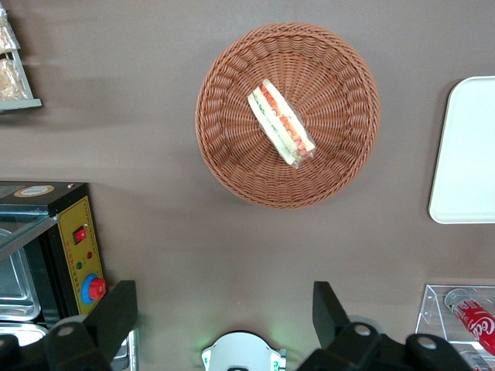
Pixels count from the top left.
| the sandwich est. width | 0.052 m. |
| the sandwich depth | 0.444 m. |
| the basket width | 0.290 m. |
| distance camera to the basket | 0.548 m. |
